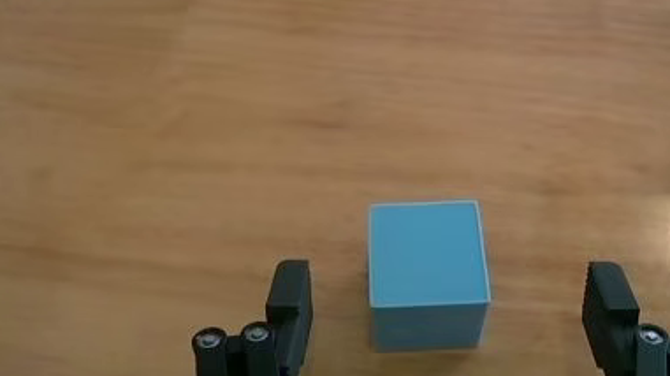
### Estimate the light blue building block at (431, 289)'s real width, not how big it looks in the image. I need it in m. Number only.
0.030

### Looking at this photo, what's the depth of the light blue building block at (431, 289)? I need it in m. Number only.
0.174

